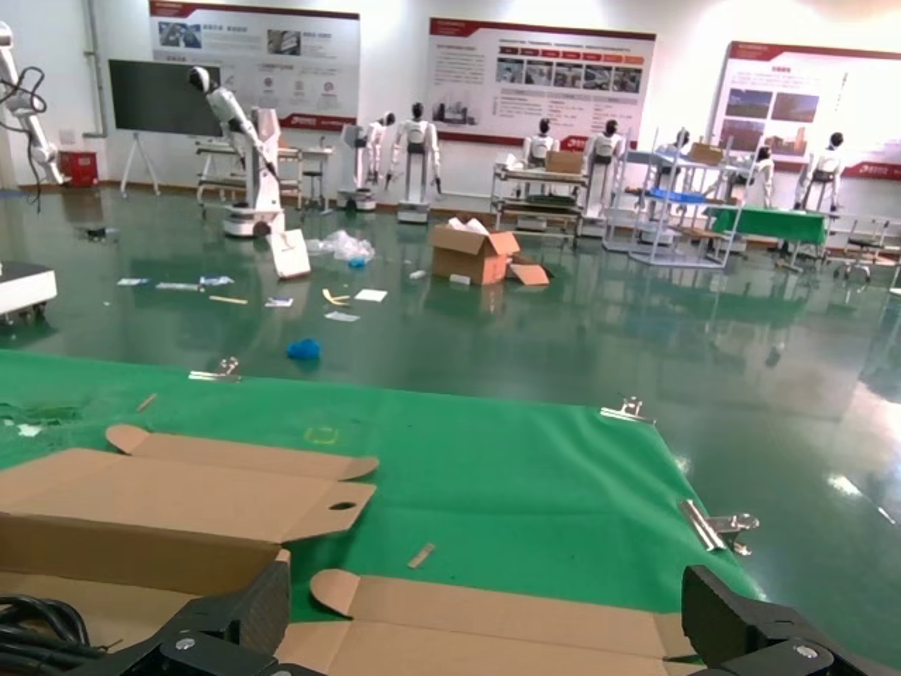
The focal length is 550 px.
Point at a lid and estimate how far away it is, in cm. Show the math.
Location: (135, 442)
Edge pixels: (107, 437), (370, 472)
Apparent size = √((370 - 107)² + (472 - 437)²) = 265 px
True size ≈ 29.5 cm
Depth = focal length · true size / apparent size = 550 · 29.5 / 265 = 61.2 cm
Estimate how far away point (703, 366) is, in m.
3.234
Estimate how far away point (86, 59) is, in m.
6.069
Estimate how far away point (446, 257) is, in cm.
446.8
